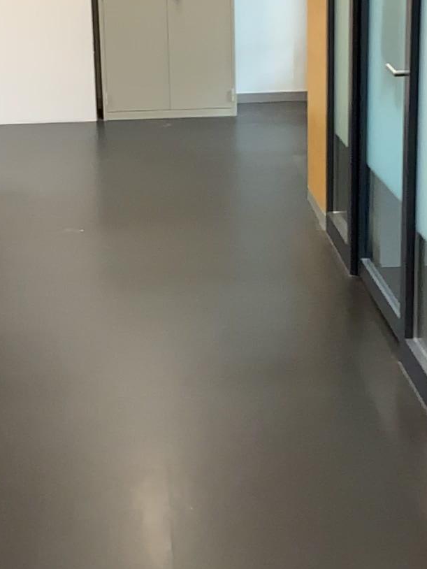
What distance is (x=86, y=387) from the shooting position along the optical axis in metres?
3.80

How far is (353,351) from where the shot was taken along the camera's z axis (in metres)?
4.06

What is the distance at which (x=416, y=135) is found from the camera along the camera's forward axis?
3666mm

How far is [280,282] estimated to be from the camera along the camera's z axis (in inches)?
187

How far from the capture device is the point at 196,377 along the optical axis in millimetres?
3876

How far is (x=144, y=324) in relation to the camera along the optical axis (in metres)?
4.32

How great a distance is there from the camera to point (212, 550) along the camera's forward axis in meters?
2.91
